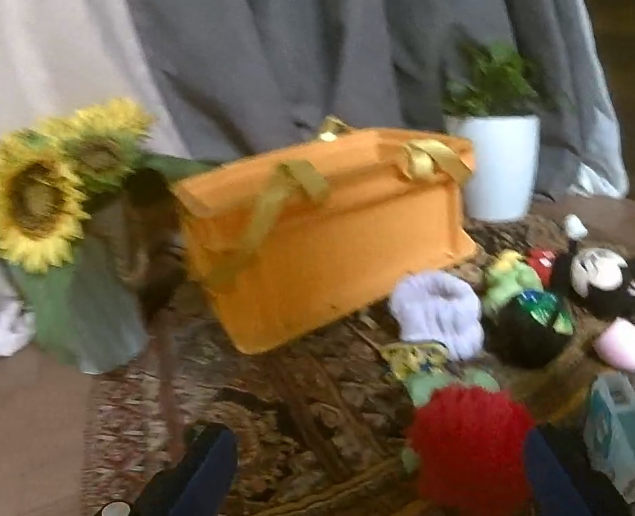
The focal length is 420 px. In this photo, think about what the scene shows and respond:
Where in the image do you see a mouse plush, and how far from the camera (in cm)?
(605, 278), 31.7 cm

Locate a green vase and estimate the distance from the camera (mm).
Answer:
(92,312), 372 mm

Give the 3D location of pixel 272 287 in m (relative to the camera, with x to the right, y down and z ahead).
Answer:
(-0.040, 0.025, 0.367)

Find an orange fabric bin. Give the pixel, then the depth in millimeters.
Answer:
[330, 234], 378 millimeters

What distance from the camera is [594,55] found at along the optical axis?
54.8cm

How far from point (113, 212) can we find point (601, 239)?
0.584m

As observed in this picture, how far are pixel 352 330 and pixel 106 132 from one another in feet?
0.963

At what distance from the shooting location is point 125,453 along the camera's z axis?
0.956 feet

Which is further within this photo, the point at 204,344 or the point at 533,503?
the point at 204,344

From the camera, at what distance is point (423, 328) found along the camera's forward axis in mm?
315

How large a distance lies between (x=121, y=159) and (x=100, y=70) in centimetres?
22.0

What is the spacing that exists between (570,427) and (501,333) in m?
0.093

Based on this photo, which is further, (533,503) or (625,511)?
(533,503)

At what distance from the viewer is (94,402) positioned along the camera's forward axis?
1.180ft

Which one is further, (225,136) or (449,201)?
(225,136)

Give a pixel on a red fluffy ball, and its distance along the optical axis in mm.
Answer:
(469,451), 180 mm

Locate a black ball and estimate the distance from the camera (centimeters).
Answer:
(527, 329), 27.4 centimeters

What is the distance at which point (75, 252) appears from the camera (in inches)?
11.42

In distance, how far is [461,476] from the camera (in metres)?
0.179

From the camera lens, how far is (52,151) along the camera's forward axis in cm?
26.8

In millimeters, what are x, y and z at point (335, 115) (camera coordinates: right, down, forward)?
(21, -209, 585)

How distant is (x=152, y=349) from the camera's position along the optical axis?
0.422 meters

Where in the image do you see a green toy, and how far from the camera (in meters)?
(510, 278), 0.343 meters
